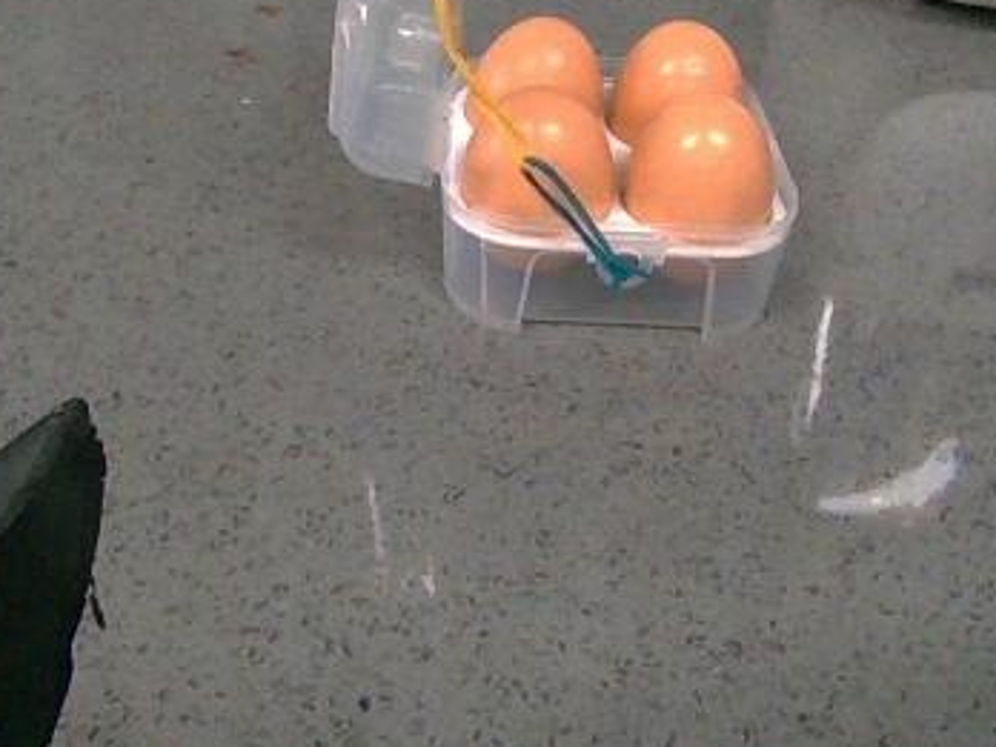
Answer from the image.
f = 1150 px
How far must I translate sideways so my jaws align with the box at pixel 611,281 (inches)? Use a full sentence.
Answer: With respect to the gripper tips, the lateral displacement of the box at pixel 611,281 is 1.2 inches right.
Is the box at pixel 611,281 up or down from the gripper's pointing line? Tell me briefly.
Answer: Go down.
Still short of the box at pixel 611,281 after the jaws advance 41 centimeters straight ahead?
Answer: no
